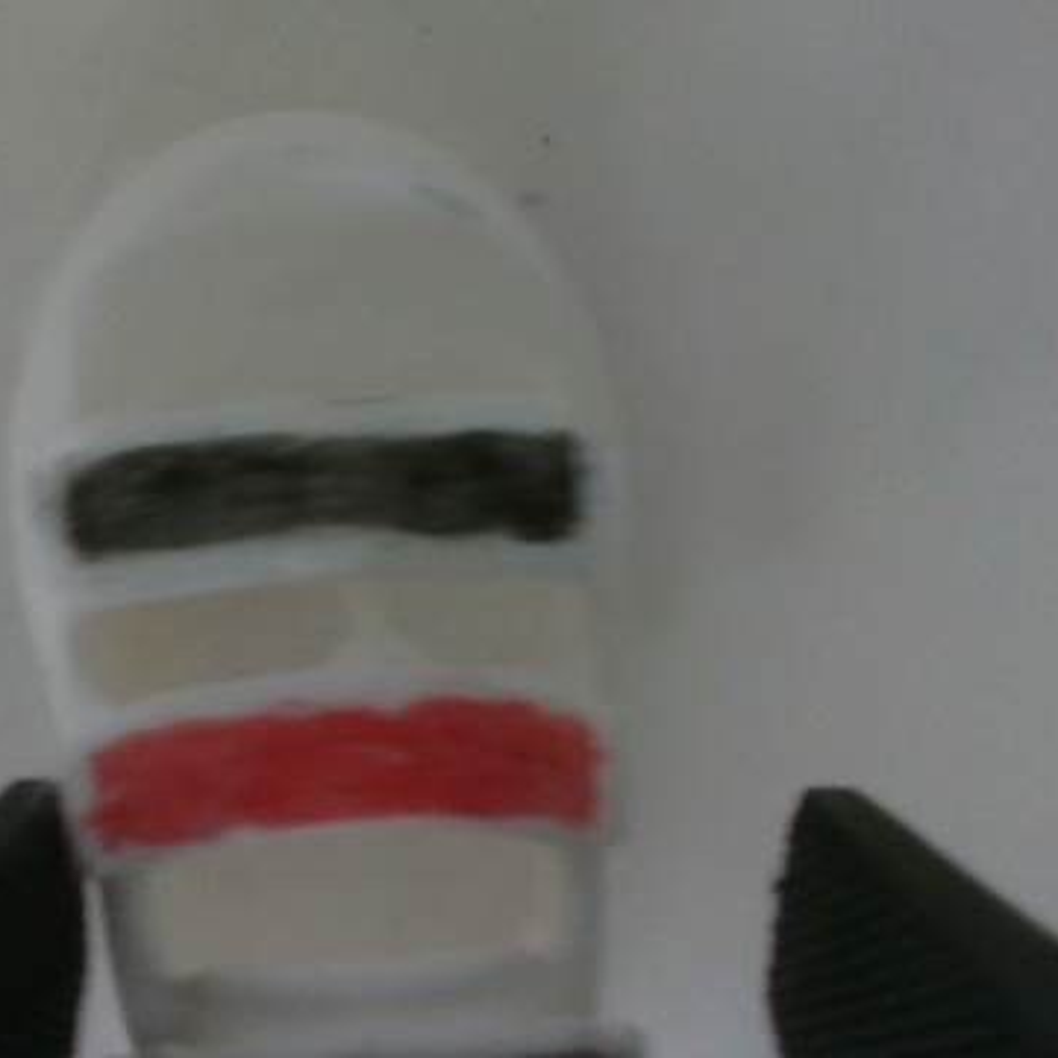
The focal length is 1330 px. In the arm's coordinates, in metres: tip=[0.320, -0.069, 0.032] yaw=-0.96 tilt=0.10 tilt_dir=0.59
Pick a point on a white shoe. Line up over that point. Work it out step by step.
White shoe: pixel (324, 636)
Going straight down, the gripper lands at: (436, 880)
Offset right in the picture: about -0.010 m
Offset up in the picture: about 0.025 m
Picture right, in the arm's axes = (cos(yaw), sin(yaw)) = (cos(-0.96), sin(-0.96)) = (0.574, -0.819)
Picture up, in the arm's axes = (-sin(yaw), cos(yaw)) = (0.819, 0.574)
Move = offset right * picture right + offset up * picture up = -0.010 * (0.574, -0.819) + 0.025 * (0.819, 0.574) = (0.015, 0.023) m
New position = tip + move = (0.320, -0.069) + (0.015, 0.023) = (0.335, -0.046) m
Length of the move = sqrt(0.015^2 + 0.023^2) = 0.027 m
Lined up to begin with (within 0.02 m)? 0.027 >= 0.02, so no
